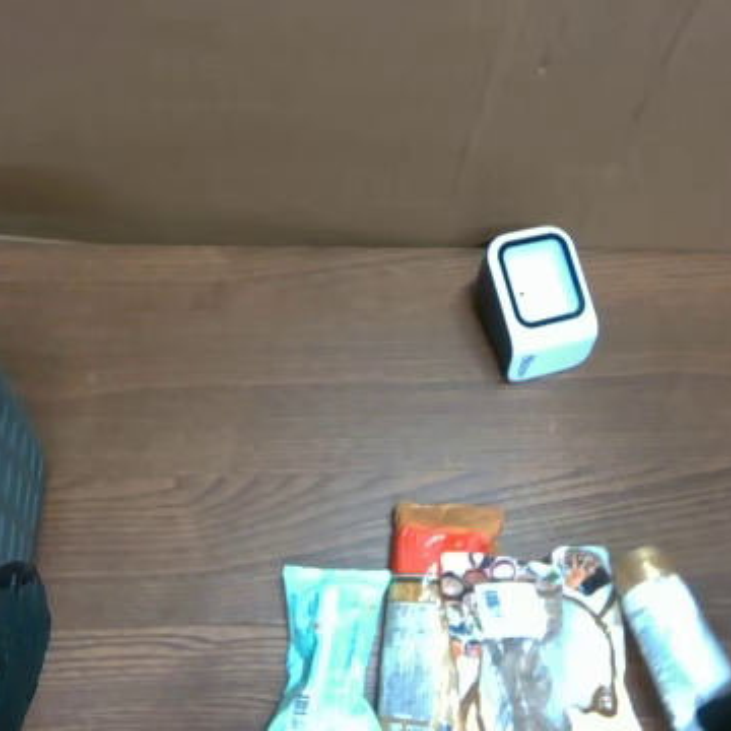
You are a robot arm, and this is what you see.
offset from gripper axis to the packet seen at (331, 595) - 43 millimetres left / 311 millimetres down
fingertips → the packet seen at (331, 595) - 440 millimetres
